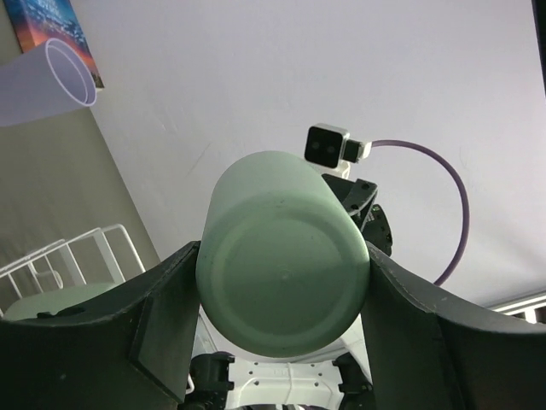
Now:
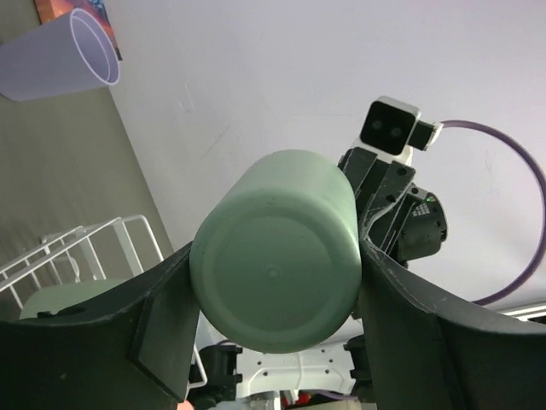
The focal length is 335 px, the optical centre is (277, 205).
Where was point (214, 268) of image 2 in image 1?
moved
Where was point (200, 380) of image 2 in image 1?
[188, 387]
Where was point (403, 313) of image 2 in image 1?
on the gripper
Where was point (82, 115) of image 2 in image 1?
[64, 138]
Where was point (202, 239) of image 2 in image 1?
moved
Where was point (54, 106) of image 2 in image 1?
[36, 129]
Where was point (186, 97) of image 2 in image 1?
[165, 118]
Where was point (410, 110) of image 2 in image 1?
moved
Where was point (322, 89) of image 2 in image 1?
[293, 102]
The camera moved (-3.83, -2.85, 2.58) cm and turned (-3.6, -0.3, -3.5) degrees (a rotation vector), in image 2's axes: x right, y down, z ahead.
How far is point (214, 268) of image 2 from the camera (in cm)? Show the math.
Match in image 1: it moved, so can't triangulate
Depth by eye ≈ 11.1 cm
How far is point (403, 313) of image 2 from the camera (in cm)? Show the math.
Match in image 1: it moves with the camera, so can't triangulate
Depth by eye ≈ 8.3 cm
